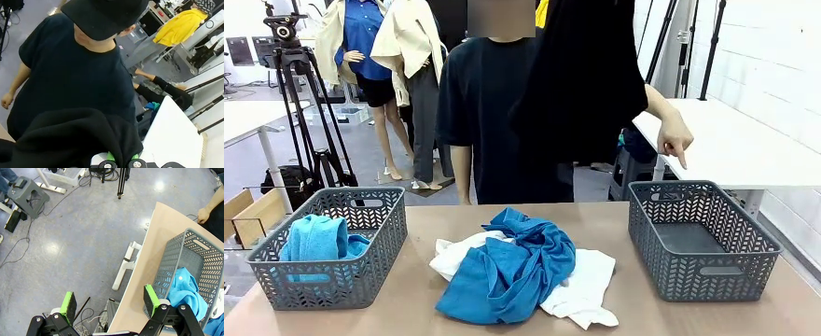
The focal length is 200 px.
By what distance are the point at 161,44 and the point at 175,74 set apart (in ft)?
5.838

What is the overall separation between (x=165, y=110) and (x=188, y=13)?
53.32 inches

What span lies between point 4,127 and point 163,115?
1.367m

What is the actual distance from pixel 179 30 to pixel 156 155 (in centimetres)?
163.6

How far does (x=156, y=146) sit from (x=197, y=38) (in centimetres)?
479.4

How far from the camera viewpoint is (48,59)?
0.681m

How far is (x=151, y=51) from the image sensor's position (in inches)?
107.25

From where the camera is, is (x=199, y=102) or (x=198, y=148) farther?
(x=199, y=102)

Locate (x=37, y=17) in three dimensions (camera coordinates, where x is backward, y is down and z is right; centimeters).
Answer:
(-262.4, -93.4, -107.2)

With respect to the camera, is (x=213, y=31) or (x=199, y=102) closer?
(x=199, y=102)

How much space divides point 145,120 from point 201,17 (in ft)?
4.754

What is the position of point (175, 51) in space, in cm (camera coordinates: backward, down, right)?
(-498.3, -83.6, 163.1)

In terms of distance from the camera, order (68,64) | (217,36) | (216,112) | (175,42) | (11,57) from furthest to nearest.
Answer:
(217,36), (216,112), (175,42), (11,57), (68,64)

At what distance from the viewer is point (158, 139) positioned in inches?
52.82

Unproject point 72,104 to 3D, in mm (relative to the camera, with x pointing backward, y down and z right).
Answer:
(-693, 70, -139)

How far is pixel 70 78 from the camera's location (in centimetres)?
67.1

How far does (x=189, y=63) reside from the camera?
5187 mm

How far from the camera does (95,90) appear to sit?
670mm

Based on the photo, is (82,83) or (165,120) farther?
(165,120)

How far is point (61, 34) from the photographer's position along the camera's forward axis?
66.6cm

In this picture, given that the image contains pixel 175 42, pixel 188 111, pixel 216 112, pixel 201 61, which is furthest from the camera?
pixel 201 61

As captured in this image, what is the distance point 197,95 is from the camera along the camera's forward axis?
12.024 ft

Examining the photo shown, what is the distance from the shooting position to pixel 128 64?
9.825 ft
